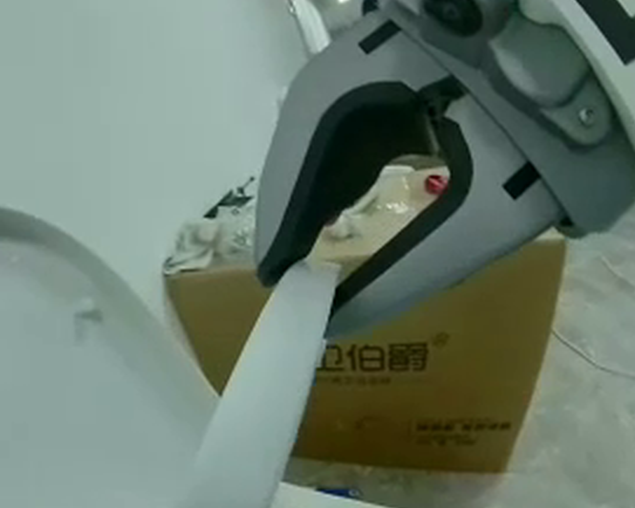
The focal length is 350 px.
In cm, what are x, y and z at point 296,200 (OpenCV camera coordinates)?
(-0.8, -2.2, 14.8)

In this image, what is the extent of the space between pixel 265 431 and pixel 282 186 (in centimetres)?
9.7

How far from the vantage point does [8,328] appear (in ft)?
0.788

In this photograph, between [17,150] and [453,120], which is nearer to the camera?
[453,120]

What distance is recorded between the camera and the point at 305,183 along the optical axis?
147 mm

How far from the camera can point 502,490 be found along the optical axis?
2.664ft

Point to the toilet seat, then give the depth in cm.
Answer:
[221, 478], 7.9 cm

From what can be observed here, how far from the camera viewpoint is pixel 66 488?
0.238m

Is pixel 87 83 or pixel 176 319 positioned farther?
pixel 176 319

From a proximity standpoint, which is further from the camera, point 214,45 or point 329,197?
point 214,45

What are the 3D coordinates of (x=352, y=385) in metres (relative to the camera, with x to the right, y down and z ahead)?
(0.091, 0.293, 0.800)

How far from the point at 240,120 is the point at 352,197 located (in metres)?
1.416

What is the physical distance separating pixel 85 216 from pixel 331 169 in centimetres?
59.3

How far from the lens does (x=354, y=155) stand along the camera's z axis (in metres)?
0.164

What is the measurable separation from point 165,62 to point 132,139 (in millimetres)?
360

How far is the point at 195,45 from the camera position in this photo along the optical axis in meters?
1.173

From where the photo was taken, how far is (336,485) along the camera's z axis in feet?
2.889

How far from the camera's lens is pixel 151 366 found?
37.7cm
